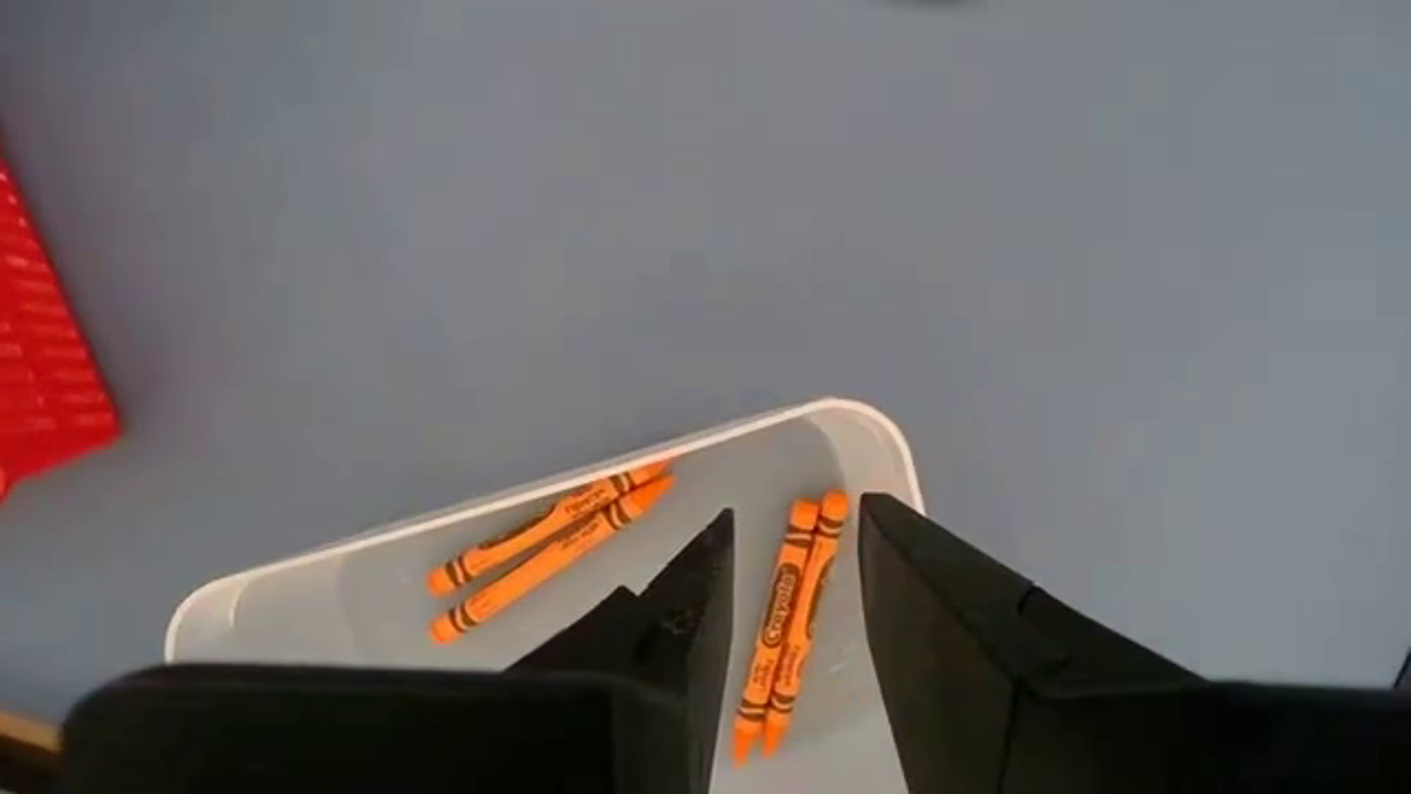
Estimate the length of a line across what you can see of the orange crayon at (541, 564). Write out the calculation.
Actual span ≈ 9.4 cm
Endpoints: (432, 638), (672, 478)
Apparent span = √((672 - 432)² + (638 - 478)²) = 288 px
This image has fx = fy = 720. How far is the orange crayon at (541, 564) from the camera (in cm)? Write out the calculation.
Distance from the camera = focal length · actual span / apparent span = 720 · 9.4 / 288 = 23.5 cm
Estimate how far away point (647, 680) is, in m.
0.056
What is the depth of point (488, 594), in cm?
22.7
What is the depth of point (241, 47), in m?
0.218
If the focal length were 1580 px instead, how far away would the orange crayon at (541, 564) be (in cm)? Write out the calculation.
Distance from the camera = focal length · actual span / apparent span = 1580 · 9.4 / 288 = 51.6 cm
